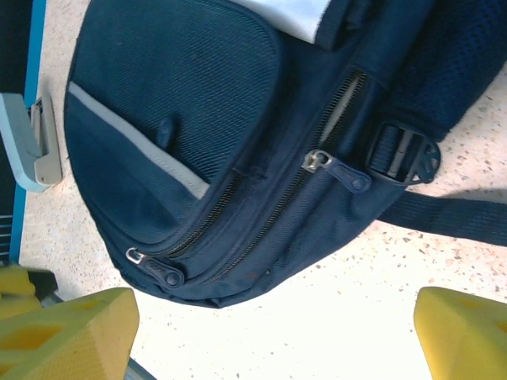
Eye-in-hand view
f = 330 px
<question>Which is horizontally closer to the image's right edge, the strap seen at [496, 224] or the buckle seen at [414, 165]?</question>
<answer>the strap</answer>
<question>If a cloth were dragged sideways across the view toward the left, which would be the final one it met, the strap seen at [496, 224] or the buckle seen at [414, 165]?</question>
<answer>the buckle</answer>
